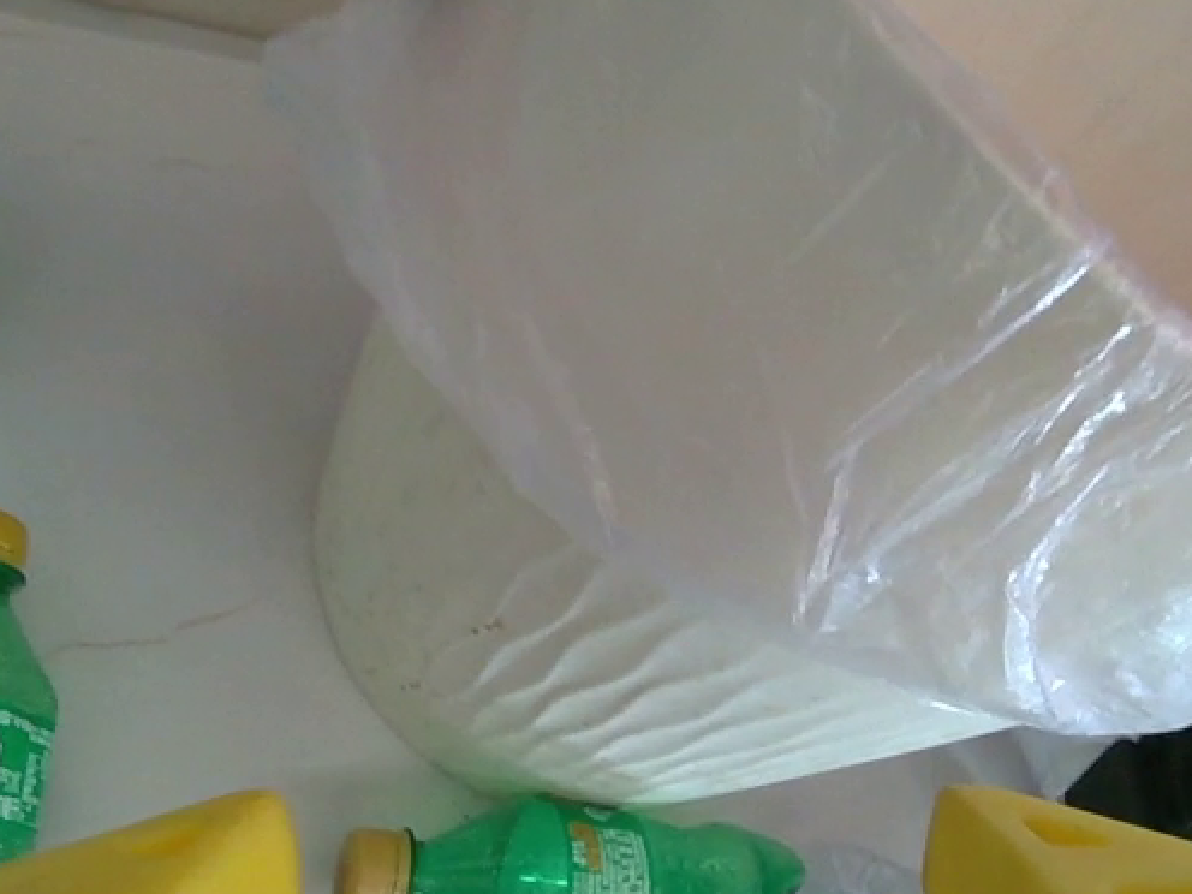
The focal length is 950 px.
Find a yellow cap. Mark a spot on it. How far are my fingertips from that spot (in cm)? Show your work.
Where the fingertips would meet: pixel (610, 838), depth ~ 9.4 cm
Yellow cap: pixel (373, 883), depth ~ 27.9 cm
Forward = object depth - fingertip depth = 27.9 - 9.4 = 18.5 cm
Right of the fingertips ~ -6.7 cm
Down from the fingertips ~ 8.3 cm
Total distance = sqrt(forward**2 + right**2 + down**2) = sqrt(18.5**2 + (-6.7)**2 + 8.3**2) = 21.4 cm
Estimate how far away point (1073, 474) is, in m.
0.117
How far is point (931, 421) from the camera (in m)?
0.121
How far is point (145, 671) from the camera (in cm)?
31.7
